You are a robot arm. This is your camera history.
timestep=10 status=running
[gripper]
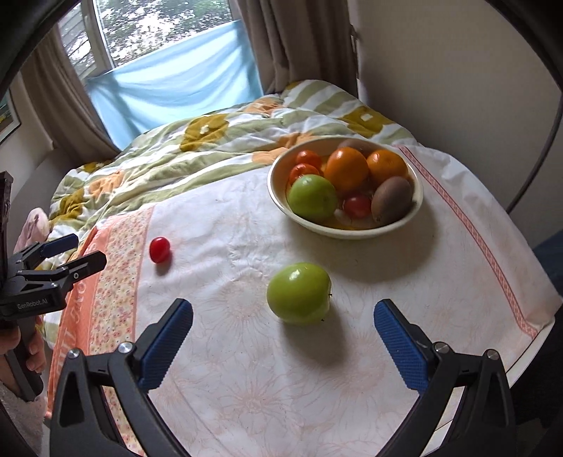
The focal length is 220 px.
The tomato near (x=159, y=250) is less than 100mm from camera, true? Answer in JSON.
{"result": false}
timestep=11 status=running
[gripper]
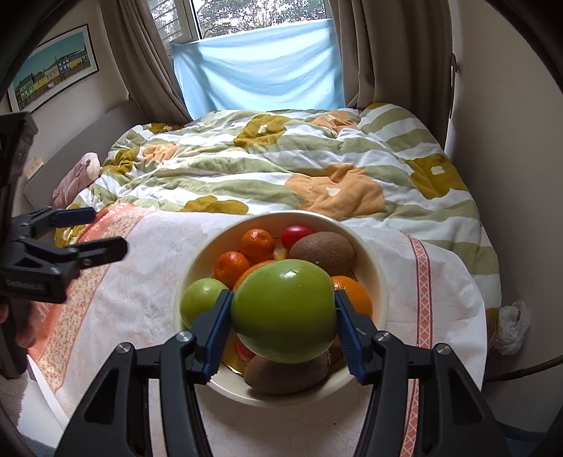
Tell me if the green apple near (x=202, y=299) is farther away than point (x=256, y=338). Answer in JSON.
{"result": true}
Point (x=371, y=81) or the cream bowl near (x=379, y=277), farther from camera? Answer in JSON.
{"result": "point (x=371, y=81)"}
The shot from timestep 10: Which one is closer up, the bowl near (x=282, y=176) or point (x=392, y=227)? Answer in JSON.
{"result": "point (x=392, y=227)"}
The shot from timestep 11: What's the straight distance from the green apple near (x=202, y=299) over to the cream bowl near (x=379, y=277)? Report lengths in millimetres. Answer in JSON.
{"result_mm": 154}
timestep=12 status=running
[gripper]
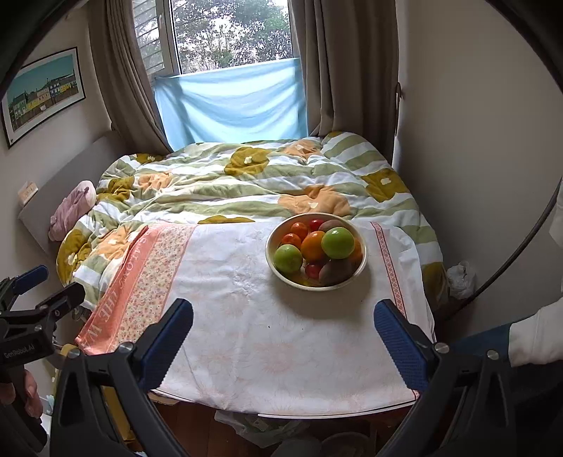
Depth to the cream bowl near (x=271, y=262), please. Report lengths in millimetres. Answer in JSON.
{"result_mm": 397}
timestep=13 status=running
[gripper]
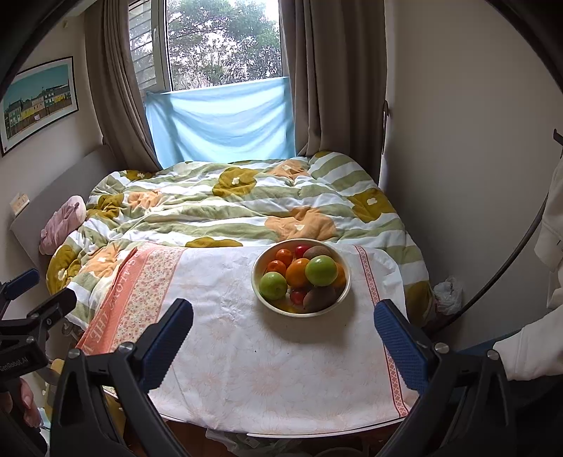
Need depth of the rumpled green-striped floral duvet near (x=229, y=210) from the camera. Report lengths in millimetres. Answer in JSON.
{"result_mm": 954}
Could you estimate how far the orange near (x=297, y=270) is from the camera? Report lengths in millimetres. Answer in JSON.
{"result_mm": 396}
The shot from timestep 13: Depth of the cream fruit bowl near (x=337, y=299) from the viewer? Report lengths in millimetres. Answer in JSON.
{"result_mm": 385}
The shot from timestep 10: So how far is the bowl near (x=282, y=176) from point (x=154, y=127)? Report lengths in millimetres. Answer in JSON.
{"result_mm": 1441}
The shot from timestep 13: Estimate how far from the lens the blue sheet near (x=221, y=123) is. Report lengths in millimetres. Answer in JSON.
{"result_mm": 1395}
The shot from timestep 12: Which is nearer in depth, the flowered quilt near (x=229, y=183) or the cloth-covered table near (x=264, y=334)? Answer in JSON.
{"result": "cloth-covered table"}
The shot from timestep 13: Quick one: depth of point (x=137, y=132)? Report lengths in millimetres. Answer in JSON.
{"result_mm": 1193}
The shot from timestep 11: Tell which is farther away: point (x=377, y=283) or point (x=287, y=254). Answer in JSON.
{"result": "point (x=287, y=254)"}
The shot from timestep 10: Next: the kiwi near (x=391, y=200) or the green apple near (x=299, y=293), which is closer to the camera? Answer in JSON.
{"result": "green apple"}
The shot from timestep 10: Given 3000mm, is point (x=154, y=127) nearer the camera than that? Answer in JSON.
{"result": true}
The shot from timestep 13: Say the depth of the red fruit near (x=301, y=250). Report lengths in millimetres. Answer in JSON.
{"result_mm": 478}
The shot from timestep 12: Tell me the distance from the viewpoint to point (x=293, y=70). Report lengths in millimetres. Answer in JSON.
{"result_mm": 1139}
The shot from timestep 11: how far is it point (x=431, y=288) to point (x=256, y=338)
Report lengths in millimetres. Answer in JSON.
{"result_mm": 195}
